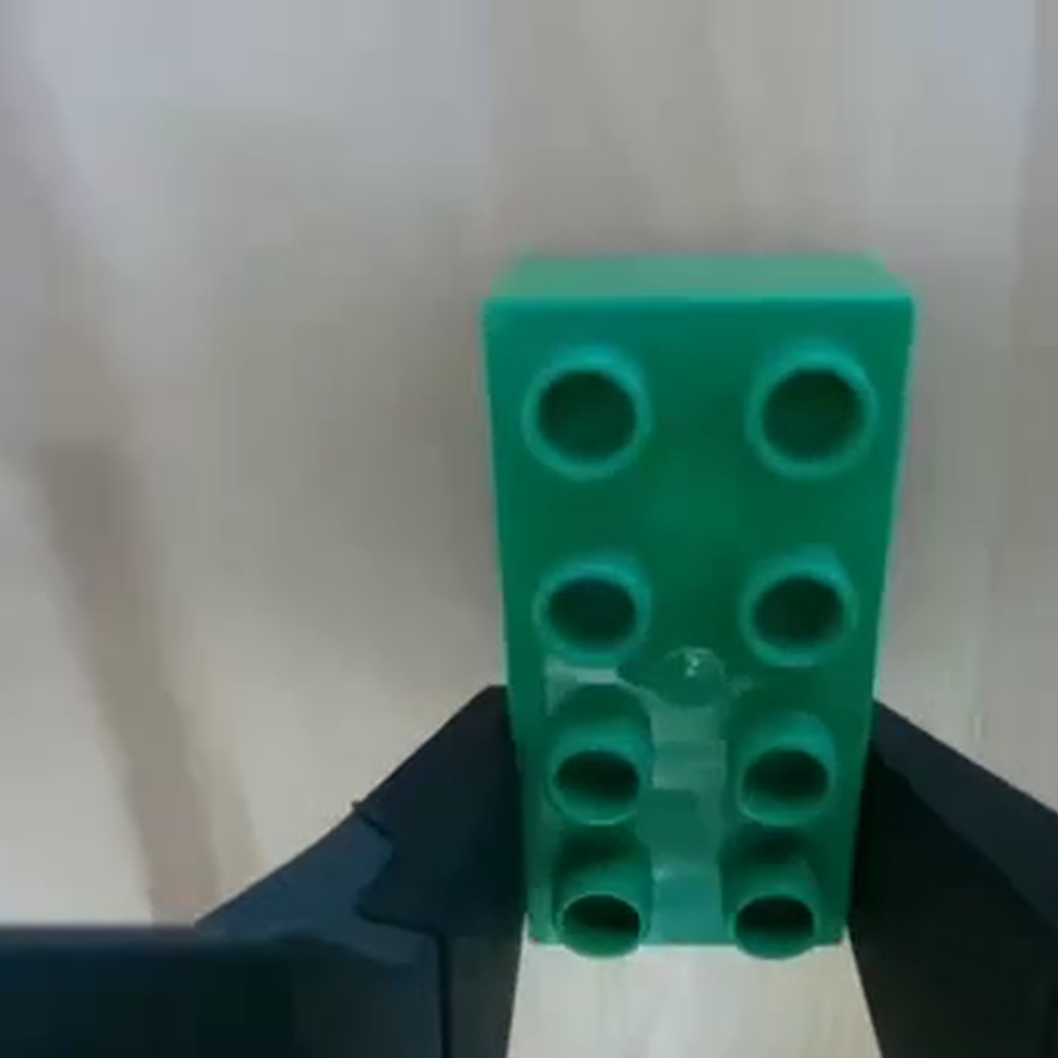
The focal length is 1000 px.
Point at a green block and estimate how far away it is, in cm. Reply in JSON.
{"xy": [695, 374], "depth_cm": 7.3}
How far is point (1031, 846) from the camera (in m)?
0.070
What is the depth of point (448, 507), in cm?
11.1
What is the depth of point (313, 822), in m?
0.130
